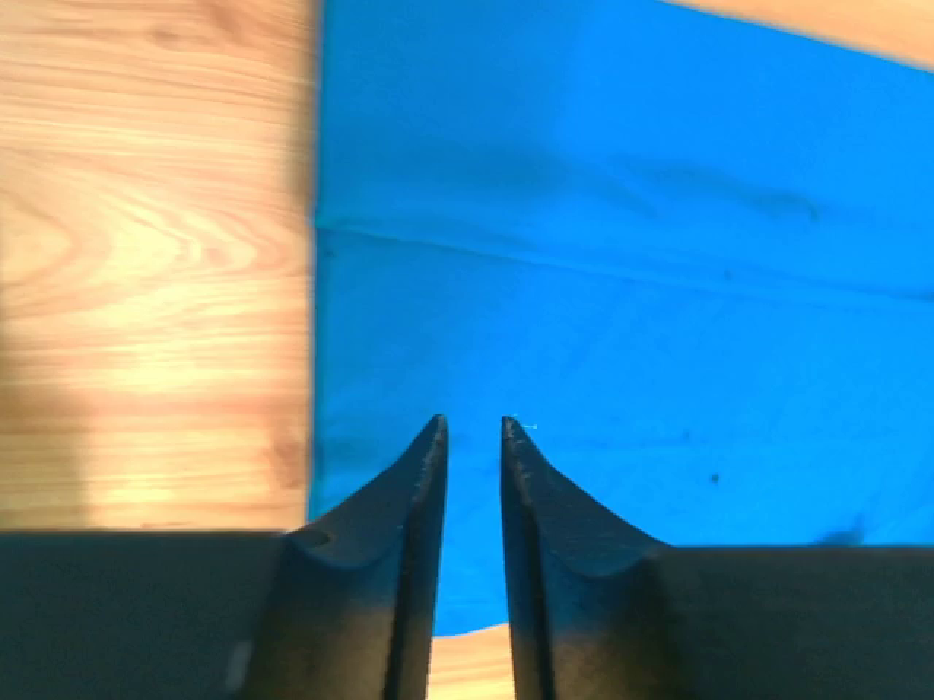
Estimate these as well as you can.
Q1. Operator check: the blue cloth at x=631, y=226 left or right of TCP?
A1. right

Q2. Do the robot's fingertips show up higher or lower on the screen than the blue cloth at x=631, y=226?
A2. lower

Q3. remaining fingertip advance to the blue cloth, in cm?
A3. 13.9cm

